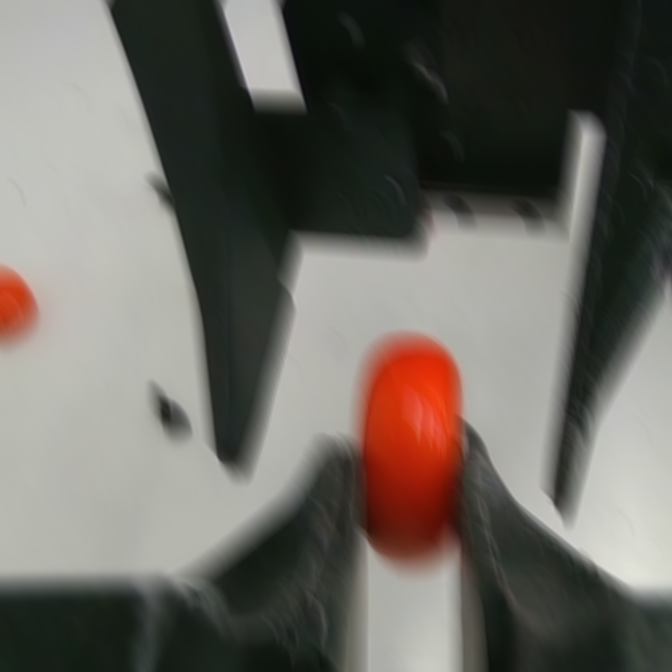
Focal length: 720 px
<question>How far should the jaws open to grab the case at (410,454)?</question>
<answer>The case at (410,454) is roughly 1.9 centimeters across.</answer>
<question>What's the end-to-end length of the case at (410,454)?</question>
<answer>Taking its longest dimension, the case at (410,454) measures about 4.6 centimeters.</answer>
